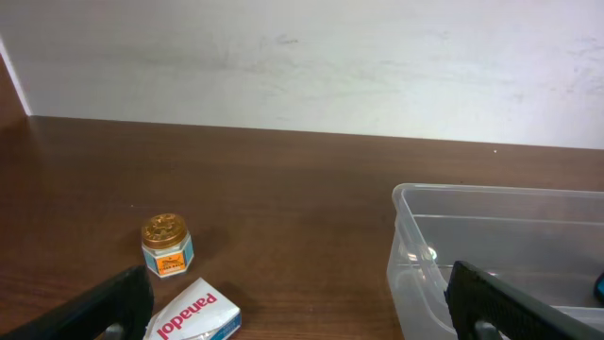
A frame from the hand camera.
Distance, the point at (104, 56) to the point at (402, 72)? In cm, please. Tell me briefly. Close to 55.7 cm.
The point at (402, 72) is how far from the camera? In cm, please. Answer in a sentence. I'd estimate 57.5 cm.
What distance is the point at (299, 89) from the camera at? In cm, please. Tell me briefly. About 59.2 cm.
Is the point at (208, 13) in front of the point at (505, 271), as seen from the camera? (Y/N) N
Is the point at (81, 150) less than 110 cm from the camera? (Y/N) Y
